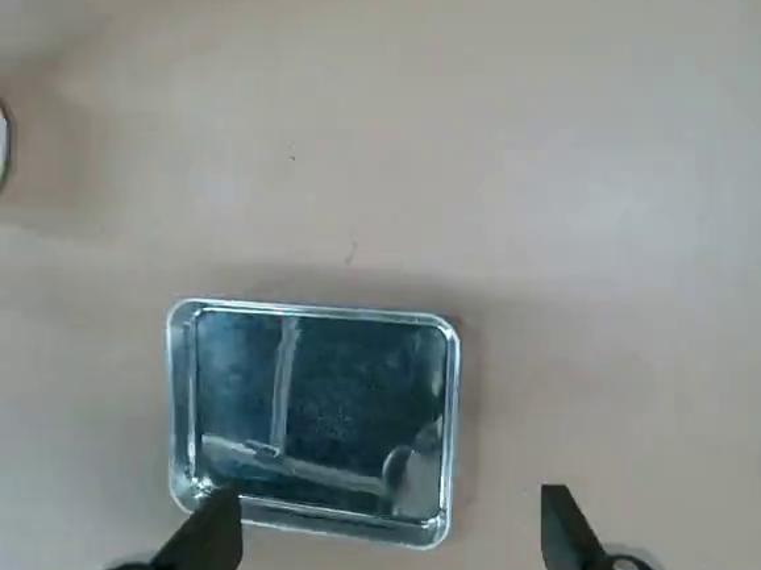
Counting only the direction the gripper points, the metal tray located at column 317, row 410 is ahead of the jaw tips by 29.7 cm.
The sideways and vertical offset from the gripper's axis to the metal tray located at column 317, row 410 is 8.7 cm left and 7.0 cm down.
